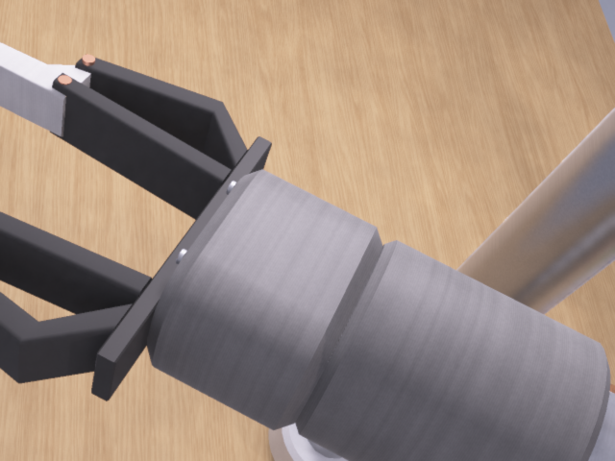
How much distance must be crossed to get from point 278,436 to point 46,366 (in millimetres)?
392

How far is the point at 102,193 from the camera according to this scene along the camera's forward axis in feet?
2.18

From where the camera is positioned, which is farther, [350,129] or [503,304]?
[350,129]

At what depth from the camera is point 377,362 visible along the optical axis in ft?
0.74

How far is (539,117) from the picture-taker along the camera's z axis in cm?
95.0

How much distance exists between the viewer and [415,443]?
0.746ft

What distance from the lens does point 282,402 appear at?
0.23 meters

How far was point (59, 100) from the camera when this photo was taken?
0.921 ft

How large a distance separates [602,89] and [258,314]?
915mm

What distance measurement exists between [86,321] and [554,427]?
13.3cm

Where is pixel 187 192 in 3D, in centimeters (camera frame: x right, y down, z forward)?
(-4.2, -1.3, 28.2)

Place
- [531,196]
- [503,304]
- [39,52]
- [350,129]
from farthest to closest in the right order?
1. [350,129]
2. [39,52]
3. [531,196]
4. [503,304]

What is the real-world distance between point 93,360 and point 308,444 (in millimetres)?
383

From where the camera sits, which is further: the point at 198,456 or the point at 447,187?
the point at 447,187

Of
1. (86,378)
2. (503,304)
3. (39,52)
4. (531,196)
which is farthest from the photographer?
(39,52)

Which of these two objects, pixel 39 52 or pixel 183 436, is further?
pixel 39 52

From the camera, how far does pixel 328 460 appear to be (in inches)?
23.32

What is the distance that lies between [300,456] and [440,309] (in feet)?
1.26

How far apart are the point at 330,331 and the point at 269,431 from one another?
40.8 centimetres

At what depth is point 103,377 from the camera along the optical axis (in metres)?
0.23

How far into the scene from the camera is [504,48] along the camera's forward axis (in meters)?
0.99

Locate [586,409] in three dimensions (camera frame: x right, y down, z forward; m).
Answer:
(0.078, 0.050, 0.225)

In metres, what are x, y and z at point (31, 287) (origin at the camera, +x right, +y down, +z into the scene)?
(-0.085, 0.018, 0.249)
